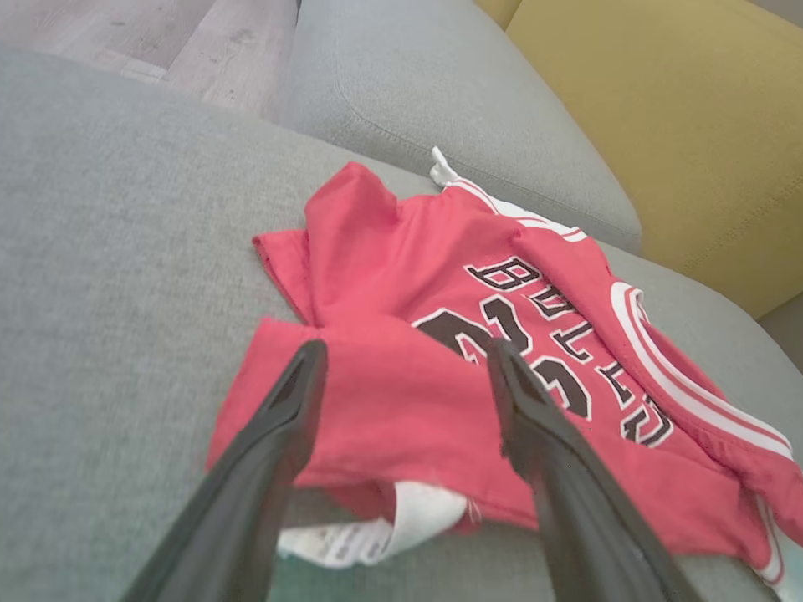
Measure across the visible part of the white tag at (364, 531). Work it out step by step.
Real size ≈ 5.1 cm
Endpoints: (302, 558), (457, 493)
Apparent size = √((457 - 302)² + (558 - 493)²) = 168 px
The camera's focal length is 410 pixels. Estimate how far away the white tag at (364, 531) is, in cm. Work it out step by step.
Distance from the camera = focal length · real size / apparent size = 410 · 5.1 / 168 = 12.4 cm
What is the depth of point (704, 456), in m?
0.219
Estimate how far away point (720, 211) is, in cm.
61.2
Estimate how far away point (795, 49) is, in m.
0.574
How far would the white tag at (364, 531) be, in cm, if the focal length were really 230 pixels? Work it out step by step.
Distance from the camera = focal length · real size / apparent size = 230 · 5.1 / 168 = 7.0 cm
